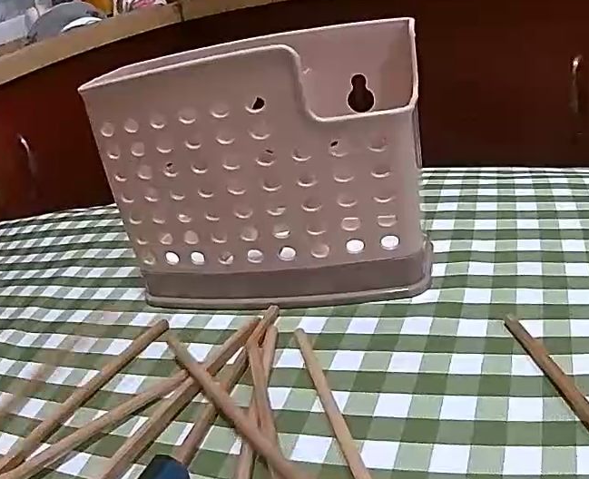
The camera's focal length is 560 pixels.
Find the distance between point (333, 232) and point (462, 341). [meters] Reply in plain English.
In the real scene, point (333, 232) and point (462, 341) are separated by 0.088 m, point to point.
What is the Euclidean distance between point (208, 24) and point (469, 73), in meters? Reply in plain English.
Point (469, 73) lies at a distance from point (208, 24) of about 0.488 m.
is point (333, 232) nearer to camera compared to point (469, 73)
yep
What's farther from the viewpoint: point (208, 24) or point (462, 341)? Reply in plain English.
When point (208, 24) and point (462, 341) are compared by camera distance, the farther is point (208, 24).
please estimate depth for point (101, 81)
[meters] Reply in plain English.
From where the picture was taken, point (101, 81) is about 0.313 m away.
